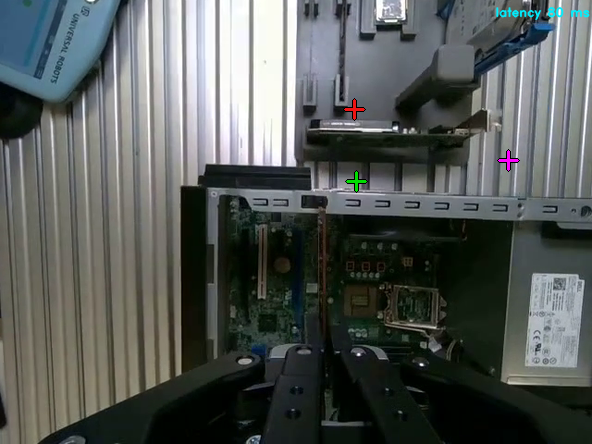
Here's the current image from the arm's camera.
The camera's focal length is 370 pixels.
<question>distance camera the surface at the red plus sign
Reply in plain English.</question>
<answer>The surface at the red plus sign lies at roughly 42.4cm from the camera.</answer>
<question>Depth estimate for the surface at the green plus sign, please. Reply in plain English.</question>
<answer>Along the camera's viewing axis, the surface at the green plus sign is 44.1cm out.</answer>
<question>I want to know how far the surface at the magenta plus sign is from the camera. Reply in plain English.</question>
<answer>The surface at the magenta plus sign is at a depth of 43.6cm.</answer>
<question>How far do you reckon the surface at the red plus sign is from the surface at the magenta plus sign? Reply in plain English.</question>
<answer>The straight-line distance between the surface at the red plus sign and the surface at the magenta plus sign is 19.6cm.</answer>
